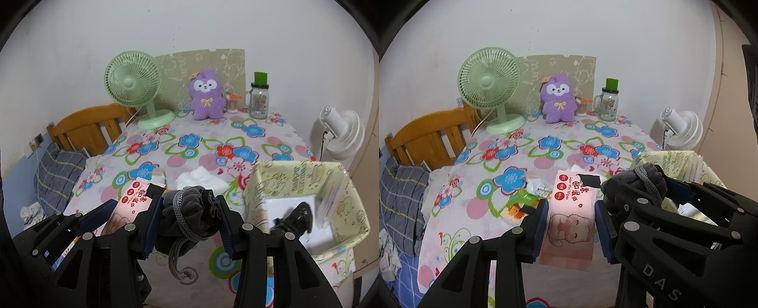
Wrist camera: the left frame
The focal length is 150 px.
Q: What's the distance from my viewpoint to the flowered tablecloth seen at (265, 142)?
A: ~15.5 inches
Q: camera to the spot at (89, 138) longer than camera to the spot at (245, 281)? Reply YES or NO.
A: YES
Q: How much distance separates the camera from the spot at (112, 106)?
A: ~26.2 inches
